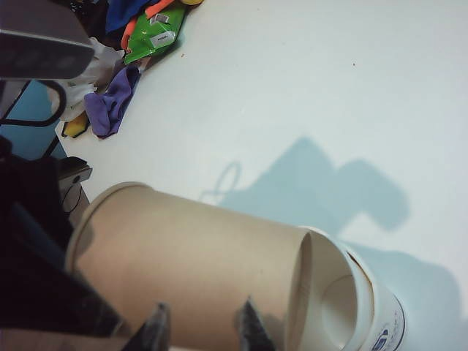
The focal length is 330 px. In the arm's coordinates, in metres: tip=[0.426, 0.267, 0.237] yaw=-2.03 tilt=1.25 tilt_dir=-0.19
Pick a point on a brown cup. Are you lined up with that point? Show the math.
Brown cup: at (191, 259)
Where the gripper would land if lowered vertically: (271, 324)
Error right in the image ~ -0.024 m
Error up in the image ~ 0.022 m
Image right, in the arm's axes = (cos(yaw), sin(yaw)) = (cos(-2.03), sin(-2.03)) = (-0.443, -0.896)
Image up, in the arm's axes = (-sin(yaw), cos(yaw)) = (0.896, -0.443)
Move = error right * image right + error up * image up = -0.024 * (-0.443, -0.896) + 0.022 * (0.896, -0.443) = (0.030, 0.012) m
New position = tip + move = (0.426, 0.267) + (0.030, 0.012) = (0.456, 0.279) m
Distance to move = sqrt(0.030**2 + 0.012**2) = 0.032 m
Lined up (within 0.02 m)? 0.032 >= 0.02, so no
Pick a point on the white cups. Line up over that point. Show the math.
White cups: at (365, 307)
Where the gripper would land if lowered vertically: (271, 324)
Error right in the image ~ 0.011 m
Error up in the image ~ 0.018 m
Image right, in the arm's axes = (cos(yaw), sin(yaw)) = (cos(-2.03), sin(-2.03)) = (-0.443, -0.896)
Image up, in the arm's axes = (-sin(yaw), cos(yaw)) = (0.896, -0.443)
Move = error right * image right + error up * image up = 0.011 * (-0.443, -0.896) + 0.018 * (0.896, -0.443) = (0.011, -0.018) m
New position = tip + move = (0.426, 0.267) + (0.011, -0.018) = (0.437, 0.249) m
Distance to move = sqrt(0.011**2 + (-0.018)**2) = 0.021 m
Lined up before the move (within 0.02 m)? 0.021 >= 0.02, so no
